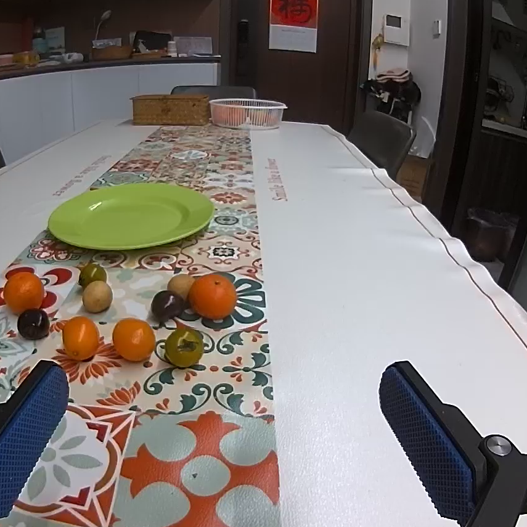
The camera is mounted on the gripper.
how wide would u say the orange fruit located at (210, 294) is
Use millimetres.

40

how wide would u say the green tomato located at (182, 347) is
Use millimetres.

27

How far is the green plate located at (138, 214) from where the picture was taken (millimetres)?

511

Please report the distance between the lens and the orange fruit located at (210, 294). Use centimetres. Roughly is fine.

31

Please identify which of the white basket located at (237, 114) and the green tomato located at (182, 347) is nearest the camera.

green tomato

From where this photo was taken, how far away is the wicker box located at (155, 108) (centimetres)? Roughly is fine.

120

